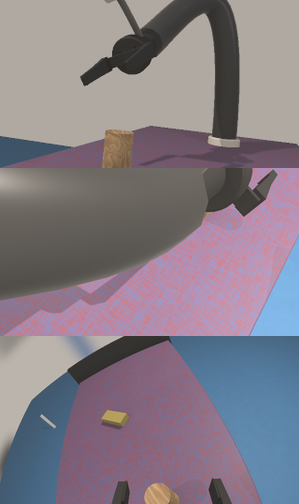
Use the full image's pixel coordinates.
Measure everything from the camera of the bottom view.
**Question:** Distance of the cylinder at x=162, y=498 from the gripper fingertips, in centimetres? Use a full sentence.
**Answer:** Measured at the fingertips, my distance to the cylinder at x=162, y=498 is 9.5 cm.

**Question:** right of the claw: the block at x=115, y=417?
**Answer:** no

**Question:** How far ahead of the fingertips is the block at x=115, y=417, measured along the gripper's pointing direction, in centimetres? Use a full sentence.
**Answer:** Along the tool axis, the block at x=115, y=417 sits beyond the tool tip by 31.3 cm.

